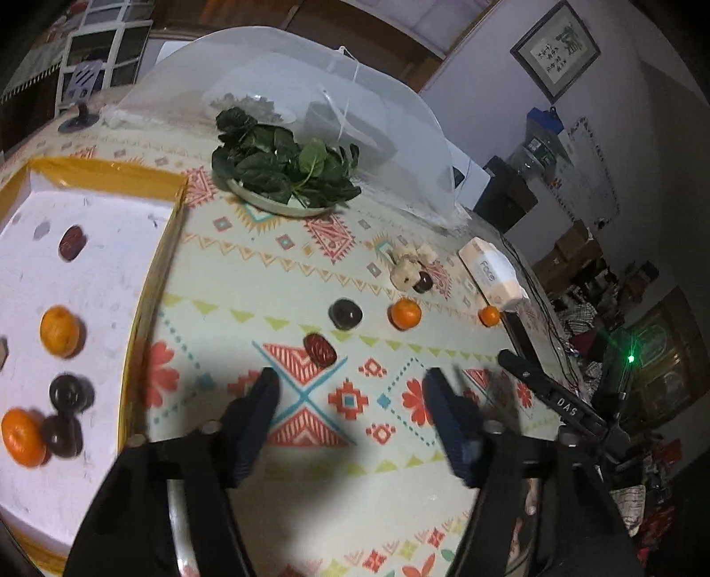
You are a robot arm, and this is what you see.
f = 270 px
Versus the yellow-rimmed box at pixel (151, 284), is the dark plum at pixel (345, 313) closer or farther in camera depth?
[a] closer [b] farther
b
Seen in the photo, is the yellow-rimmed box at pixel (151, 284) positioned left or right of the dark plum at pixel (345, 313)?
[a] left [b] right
a
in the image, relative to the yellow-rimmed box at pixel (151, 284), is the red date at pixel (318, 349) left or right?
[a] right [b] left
a
